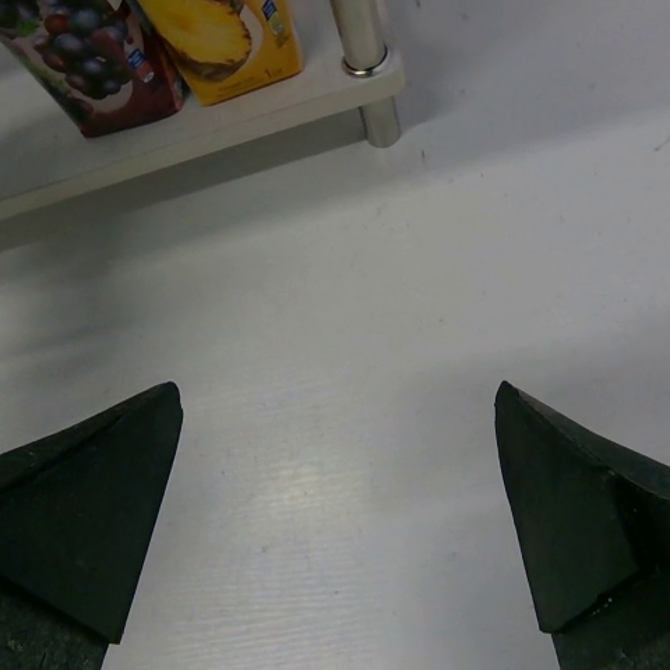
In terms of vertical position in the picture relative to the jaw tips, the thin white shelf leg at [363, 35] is further up.
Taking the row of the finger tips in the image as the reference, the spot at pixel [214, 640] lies below it.
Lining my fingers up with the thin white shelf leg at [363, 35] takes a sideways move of 0.3 inches right.
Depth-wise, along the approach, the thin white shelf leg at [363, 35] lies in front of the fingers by 9.5 inches.
